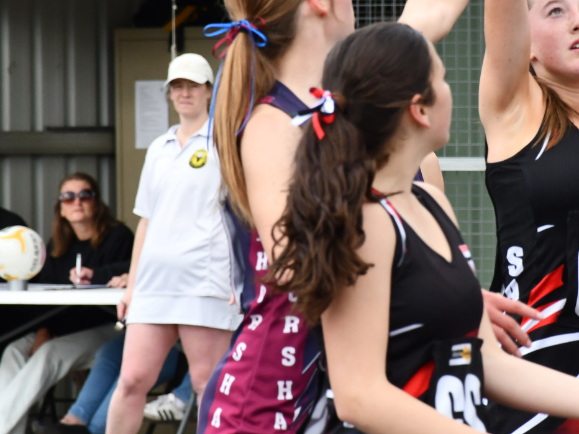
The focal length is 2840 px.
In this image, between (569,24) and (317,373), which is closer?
(317,373)

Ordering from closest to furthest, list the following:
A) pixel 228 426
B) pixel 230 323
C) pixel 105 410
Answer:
pixel 228 426
pixel 230 323
pixel 105 410

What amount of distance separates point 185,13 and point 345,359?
16.9 metres

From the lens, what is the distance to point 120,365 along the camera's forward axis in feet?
61.3

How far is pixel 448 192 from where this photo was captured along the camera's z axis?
16677 millimetres

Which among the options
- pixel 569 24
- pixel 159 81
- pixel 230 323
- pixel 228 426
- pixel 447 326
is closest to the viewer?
pixel 447 326

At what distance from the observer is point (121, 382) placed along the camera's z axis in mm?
14031

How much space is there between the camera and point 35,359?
18.7 meters

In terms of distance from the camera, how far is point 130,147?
22016 mm

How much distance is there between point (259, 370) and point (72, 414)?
12.5m

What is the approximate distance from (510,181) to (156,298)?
288 inches

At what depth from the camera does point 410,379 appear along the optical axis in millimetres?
5064

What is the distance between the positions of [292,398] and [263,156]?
568 millimetres

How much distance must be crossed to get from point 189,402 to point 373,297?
43.4 feet

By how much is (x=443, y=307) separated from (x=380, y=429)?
320mm

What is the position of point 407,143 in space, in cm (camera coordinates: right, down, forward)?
(22, -14, 527)

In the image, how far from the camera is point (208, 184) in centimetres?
1464

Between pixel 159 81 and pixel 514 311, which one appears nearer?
pixel 514 311

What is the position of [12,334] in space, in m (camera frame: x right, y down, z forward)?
(-1.81, 0.77, 18.69)

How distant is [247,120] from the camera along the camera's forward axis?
5990mm

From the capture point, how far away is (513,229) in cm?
714

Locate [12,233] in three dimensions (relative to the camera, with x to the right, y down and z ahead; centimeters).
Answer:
(-178, 10, 1839)

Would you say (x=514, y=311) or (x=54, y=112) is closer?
(x=514, y=311)
